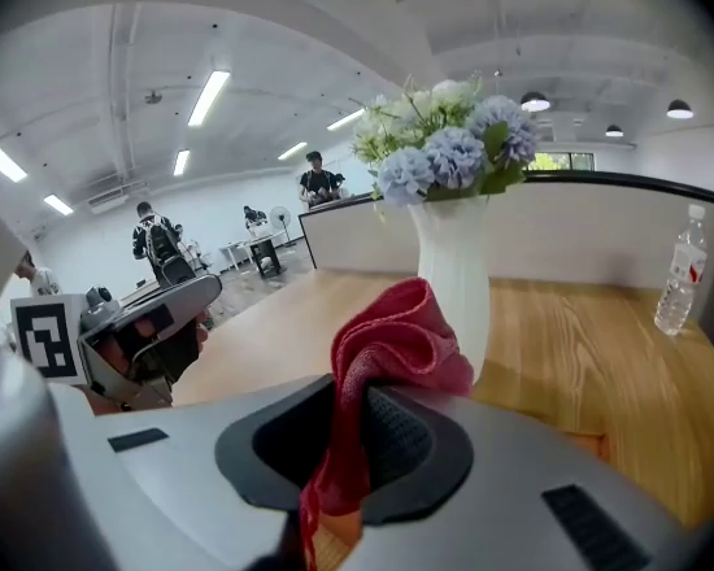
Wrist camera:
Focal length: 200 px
Measured in 3D, the distance from pixel (521,360) to pixel (529,328) is 8.1 cm.
The range from the camera to pixel (521,360) is 24.2 cm.
Taking depth into account, pixel (216,170) and pixel (236,200) are 103.5 cm apart.
For pixel (529,328) versus pixel (216,170), closer to the camera is pixel (529,328).
